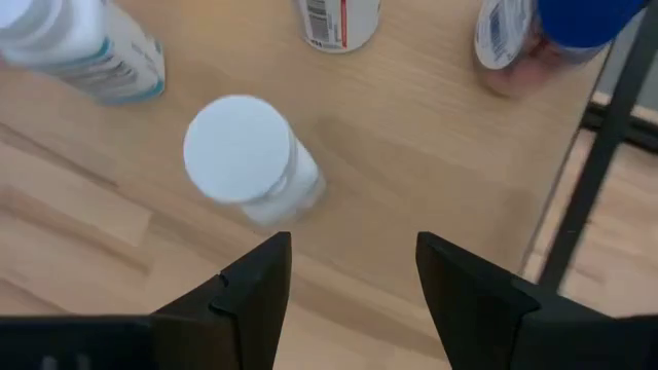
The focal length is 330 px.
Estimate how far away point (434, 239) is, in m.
0.097
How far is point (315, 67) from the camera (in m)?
0.208
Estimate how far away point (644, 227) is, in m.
0.319
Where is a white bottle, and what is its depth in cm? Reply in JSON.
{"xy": [76, 40], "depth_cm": 14.9}
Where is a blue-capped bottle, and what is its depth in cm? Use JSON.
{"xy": [540, 36], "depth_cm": 13.6}
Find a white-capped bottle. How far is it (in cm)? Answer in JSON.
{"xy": [339, 21], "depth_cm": 16.9}
